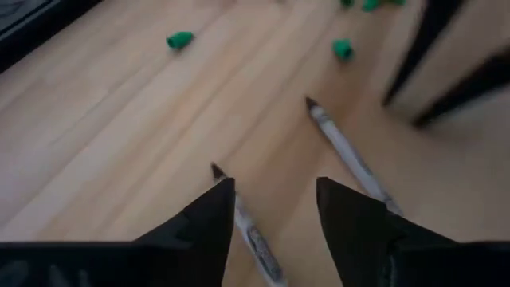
Input: What is the lateral distance, with direction, from the gripper tips to the thin silvery-grey paper-wrapped crayon at pixel column 249, row 231?
Output: Left 14mm
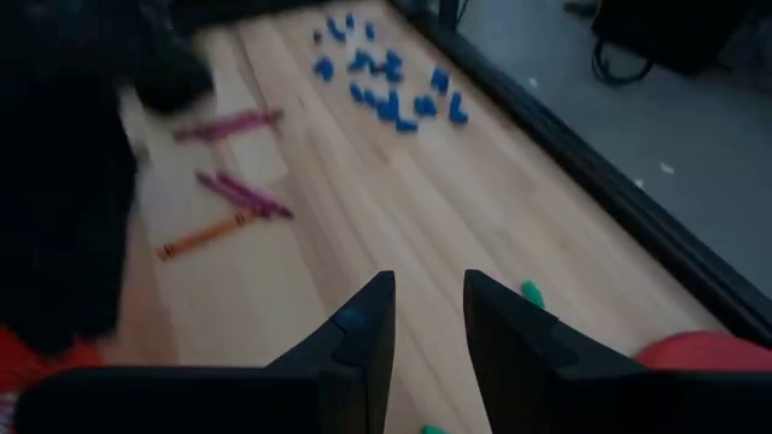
Input: What is the lateral distance, with direction, from the gripper tips to the orange crayon at pixel column 206, row 235?
Output: Left 170mm
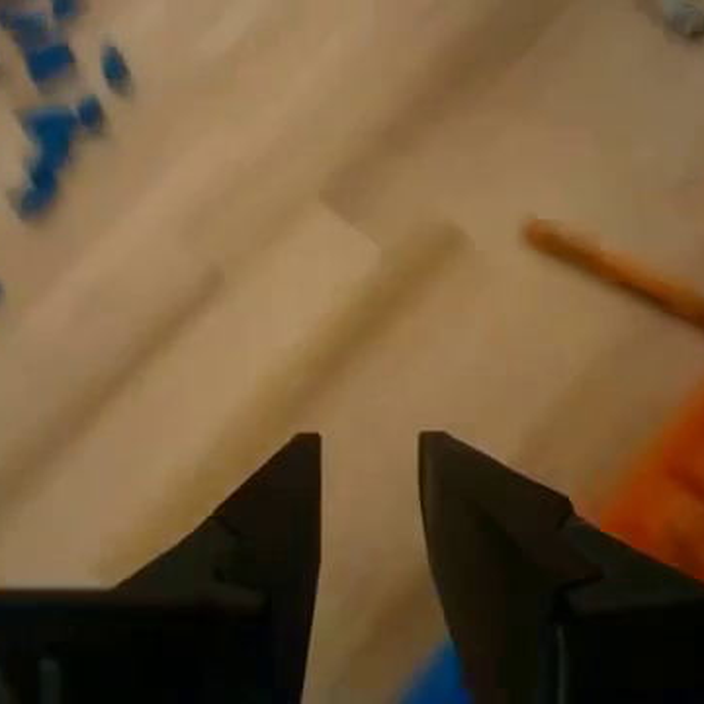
Input: What is the lateral distance, with direction, from the gripper tips to the orange crayon at pixel column 624, row 278?
Output: Right 105mm
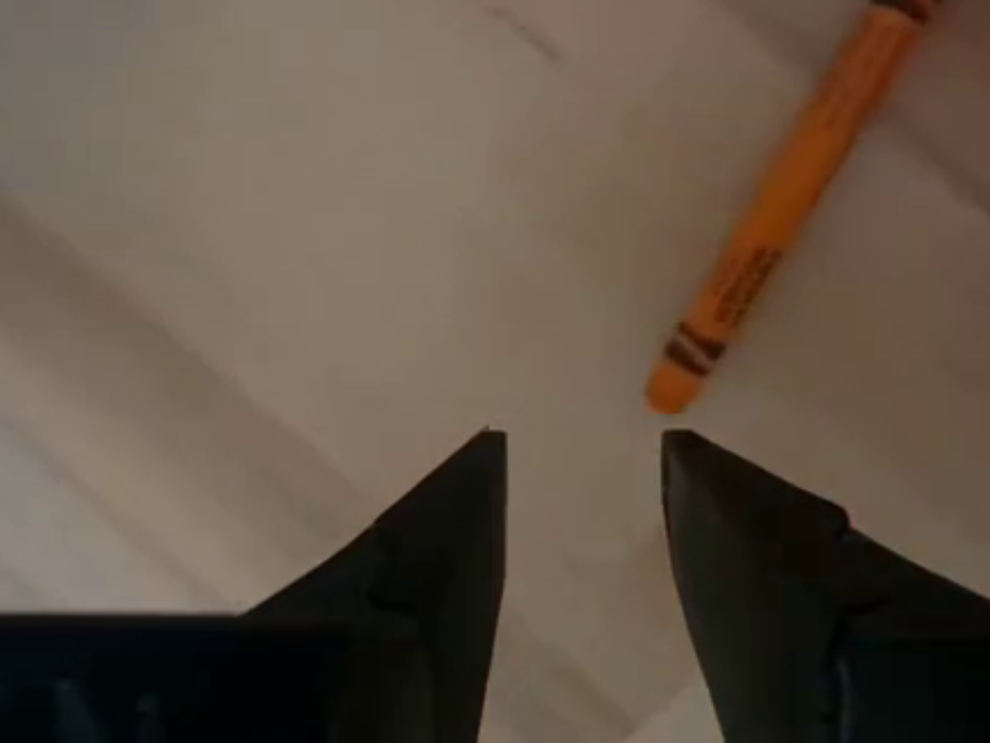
Input: What is the lateral distance, with direction, from the gripper tips to the orange crayon?
Output: Right 33mm
